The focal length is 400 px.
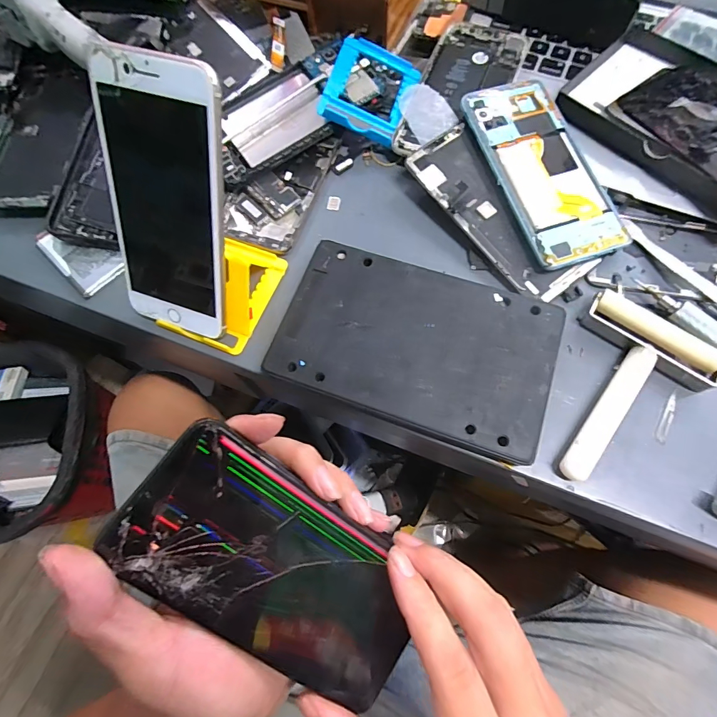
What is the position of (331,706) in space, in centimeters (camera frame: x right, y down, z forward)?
(-1.3, 16.5, 18.7)

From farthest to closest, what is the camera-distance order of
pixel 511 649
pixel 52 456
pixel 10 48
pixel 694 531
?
1. pixel 52 456
2. pixel 10 48
3. pixel 694 531
4. pixel 511 649

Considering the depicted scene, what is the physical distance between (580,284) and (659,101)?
0.164 metres

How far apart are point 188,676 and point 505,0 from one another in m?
0.611

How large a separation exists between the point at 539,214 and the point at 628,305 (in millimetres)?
86

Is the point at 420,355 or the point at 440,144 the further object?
the point at 440,144

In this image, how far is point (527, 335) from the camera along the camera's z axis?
0.258m

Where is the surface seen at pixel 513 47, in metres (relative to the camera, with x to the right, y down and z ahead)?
(0.133, -0.267, 0.339)

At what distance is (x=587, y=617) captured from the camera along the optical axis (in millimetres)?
429

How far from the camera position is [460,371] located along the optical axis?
0.250 meters

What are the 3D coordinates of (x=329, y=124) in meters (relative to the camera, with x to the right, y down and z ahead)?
(-0.024, -0.192, 0.325)

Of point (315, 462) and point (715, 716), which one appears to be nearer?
point (315, 462)

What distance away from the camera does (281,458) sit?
19.9 cm

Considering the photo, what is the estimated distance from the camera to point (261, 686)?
188mm

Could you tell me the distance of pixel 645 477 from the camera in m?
0.241

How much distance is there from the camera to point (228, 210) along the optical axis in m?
0.318

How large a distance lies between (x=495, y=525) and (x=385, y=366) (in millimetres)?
713

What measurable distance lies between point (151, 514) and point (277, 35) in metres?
0.385

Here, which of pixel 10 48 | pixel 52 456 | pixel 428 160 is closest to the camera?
pixel 428 160

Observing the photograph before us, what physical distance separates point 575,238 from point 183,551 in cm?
30.5

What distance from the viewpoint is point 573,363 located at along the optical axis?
0.872 feet

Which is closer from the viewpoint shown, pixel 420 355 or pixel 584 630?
pixel 420 355

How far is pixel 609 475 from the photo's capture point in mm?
242
